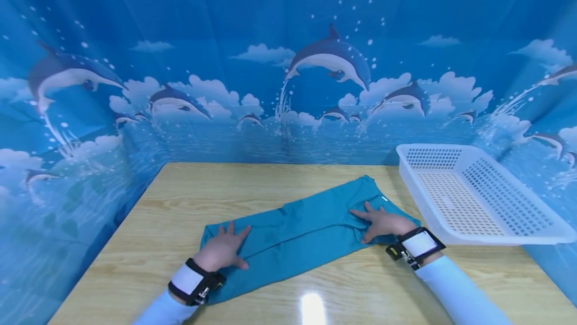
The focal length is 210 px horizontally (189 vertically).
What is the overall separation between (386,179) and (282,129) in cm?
37.7

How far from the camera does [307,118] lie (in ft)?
1.91

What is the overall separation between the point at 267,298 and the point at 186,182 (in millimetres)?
439

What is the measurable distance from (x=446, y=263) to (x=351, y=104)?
408 millimetres

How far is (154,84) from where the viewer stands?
0.51 metres

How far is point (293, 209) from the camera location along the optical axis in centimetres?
58.6

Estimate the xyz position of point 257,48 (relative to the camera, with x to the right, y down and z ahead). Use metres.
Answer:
(-0.065, -0.260, 0.441)

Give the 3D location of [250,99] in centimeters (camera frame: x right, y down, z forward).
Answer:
(-9.8, -17.6, 53.8)

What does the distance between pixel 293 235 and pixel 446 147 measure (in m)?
0.58

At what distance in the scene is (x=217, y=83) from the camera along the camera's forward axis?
505mm

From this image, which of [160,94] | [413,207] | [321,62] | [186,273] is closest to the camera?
[186,273]

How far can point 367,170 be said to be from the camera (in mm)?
724

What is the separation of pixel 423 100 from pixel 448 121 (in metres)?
0.12

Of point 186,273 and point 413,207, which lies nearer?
point 186,273

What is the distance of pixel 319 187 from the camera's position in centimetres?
65.0

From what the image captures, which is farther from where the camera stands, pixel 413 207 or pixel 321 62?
pixel 413 207

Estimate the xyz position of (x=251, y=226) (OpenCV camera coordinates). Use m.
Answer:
(-0.096, 0.181, 0.545)

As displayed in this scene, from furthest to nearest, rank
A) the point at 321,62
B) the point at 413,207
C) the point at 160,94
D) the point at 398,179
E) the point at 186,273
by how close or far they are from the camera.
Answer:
the point at 398,179, the point at 413,207, the point at 160,94, the point at 321,62, the point at 186,273

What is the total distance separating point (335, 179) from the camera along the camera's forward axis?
2.218ft

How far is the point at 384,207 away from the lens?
0.59 meters

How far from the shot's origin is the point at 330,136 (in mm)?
630

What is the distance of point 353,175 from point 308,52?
0.42 m
